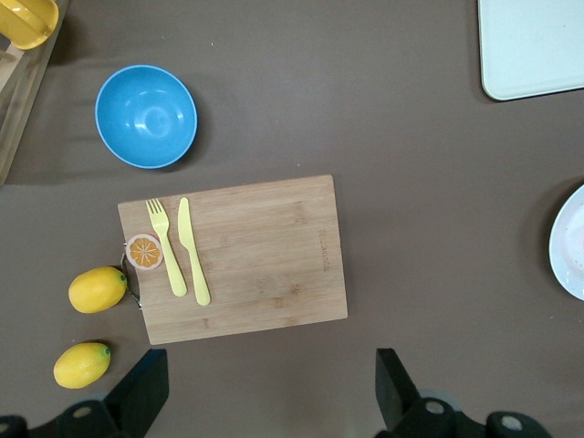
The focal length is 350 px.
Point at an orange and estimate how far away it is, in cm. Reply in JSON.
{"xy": [142, 248], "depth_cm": 54.4}
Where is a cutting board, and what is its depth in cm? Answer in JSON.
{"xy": [266, 236], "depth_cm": 55.2}
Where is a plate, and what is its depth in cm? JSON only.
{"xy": [567, 239], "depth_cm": 58.3}
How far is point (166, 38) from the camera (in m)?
0.505
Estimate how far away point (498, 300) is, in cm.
60.4
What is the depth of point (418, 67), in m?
0.527
